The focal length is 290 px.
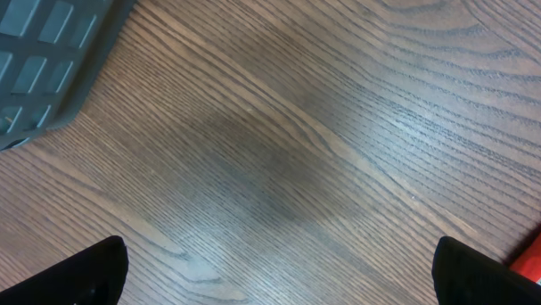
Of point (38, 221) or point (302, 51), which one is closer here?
point (302, 51)

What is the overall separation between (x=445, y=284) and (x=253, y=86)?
0.185 meters

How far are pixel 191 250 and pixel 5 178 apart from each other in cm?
19.3

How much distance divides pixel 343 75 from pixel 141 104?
17.0 centimetres

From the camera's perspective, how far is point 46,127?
22.5cm

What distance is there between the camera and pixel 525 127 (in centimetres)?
20.7

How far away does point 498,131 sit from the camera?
21.0 cm

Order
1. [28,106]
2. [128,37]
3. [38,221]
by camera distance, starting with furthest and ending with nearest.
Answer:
[38,221], [128,37], [28,106]

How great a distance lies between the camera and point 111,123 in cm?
25.4

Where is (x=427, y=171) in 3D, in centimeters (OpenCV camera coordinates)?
(12.2, 1.5, 22.1)

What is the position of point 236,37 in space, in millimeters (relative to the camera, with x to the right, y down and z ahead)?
(-27, -91, 228)

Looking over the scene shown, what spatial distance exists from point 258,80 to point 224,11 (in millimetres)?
60

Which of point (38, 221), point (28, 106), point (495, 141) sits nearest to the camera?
point (28, 106)

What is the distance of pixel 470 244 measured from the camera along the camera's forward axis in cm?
22.4

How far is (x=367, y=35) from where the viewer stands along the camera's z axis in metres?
0.214

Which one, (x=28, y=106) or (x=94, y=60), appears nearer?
(x=28, y=106)

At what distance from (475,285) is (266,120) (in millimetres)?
180

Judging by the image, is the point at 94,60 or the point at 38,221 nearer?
the point at 94,60

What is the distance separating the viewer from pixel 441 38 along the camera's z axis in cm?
20.7

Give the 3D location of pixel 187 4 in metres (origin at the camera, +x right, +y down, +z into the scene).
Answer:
(-0.066, -0.118, 0.230)

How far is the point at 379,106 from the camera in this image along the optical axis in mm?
220

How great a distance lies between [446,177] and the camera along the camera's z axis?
220 mm

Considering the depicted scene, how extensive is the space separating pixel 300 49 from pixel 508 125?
0.164 metres
